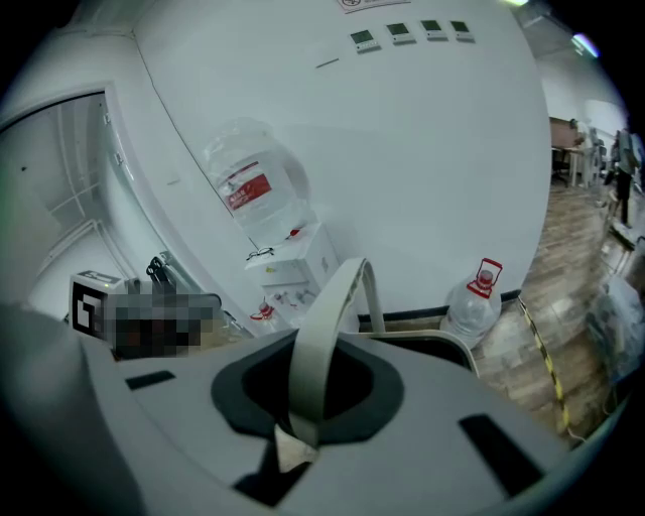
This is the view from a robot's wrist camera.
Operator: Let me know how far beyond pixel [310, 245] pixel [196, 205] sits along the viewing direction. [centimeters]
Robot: approximately 18.8 centimetres
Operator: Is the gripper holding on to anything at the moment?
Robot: I can't see a gripper holding or touching anything in this photo.
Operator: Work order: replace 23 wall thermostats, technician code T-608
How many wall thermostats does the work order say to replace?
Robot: The work order says to replace 23 wall thermostats.
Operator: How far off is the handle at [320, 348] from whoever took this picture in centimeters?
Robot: approximately 7.3 centimetres
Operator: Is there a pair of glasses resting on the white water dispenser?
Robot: Yes, a pair of dark-framed glasses is lying on top of it.
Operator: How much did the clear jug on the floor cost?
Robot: The photo can't tell me that.
